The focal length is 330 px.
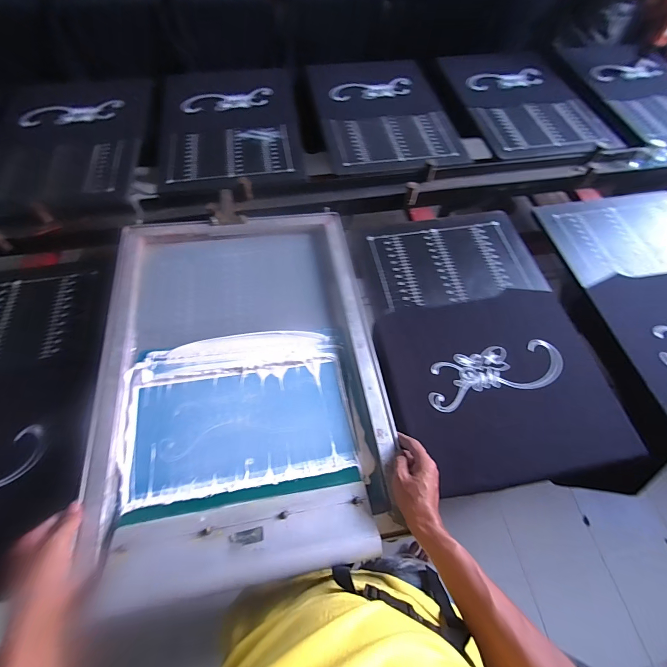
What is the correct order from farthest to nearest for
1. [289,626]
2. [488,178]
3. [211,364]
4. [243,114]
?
[243,114] → [488,178] → [211,364] → [289,626]

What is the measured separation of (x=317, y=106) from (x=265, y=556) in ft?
3.781

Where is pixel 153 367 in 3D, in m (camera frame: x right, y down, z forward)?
(-0.317, 0.059, 0.577)

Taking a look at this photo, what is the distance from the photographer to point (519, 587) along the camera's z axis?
1164mm

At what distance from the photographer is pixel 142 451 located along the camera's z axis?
0.511 meters

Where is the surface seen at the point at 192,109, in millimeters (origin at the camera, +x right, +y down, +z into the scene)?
(-422, -673, 982)

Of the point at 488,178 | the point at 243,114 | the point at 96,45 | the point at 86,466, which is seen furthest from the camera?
the point at 96,45

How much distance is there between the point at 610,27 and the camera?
114.2 centimetres

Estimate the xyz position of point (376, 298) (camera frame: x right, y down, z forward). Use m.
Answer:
(0.093, -0.076, 0.707)

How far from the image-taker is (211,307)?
26.73 inches

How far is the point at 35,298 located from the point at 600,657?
1860 millimetres

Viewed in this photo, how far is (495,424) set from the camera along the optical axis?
1.911 ft

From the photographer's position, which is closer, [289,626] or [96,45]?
[289,626]

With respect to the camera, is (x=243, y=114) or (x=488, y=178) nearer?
(x=488, y=178)

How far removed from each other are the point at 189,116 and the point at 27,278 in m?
0.629

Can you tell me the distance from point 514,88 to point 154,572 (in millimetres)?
1515

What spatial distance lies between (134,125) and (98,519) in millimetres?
1044

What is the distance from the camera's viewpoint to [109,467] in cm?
47.7

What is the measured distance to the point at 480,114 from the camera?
100.6cm

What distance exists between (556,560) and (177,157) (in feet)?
5.924

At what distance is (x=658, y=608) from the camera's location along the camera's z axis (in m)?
1.036

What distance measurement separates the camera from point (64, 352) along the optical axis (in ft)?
2.062

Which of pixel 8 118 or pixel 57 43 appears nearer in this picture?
pixel 8 118
